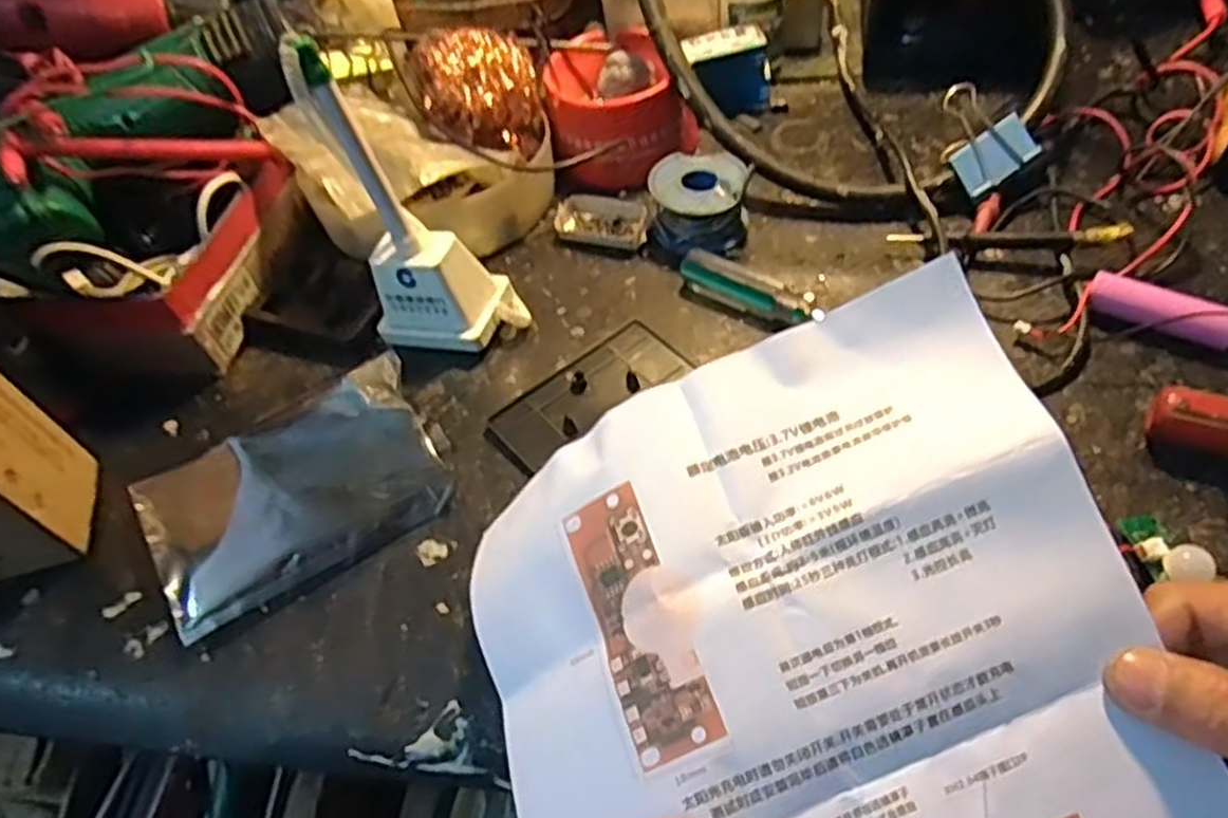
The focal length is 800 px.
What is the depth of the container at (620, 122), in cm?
46.0
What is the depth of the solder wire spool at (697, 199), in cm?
42.8
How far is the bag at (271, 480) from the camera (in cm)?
35.5
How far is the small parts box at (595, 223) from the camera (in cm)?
44.0
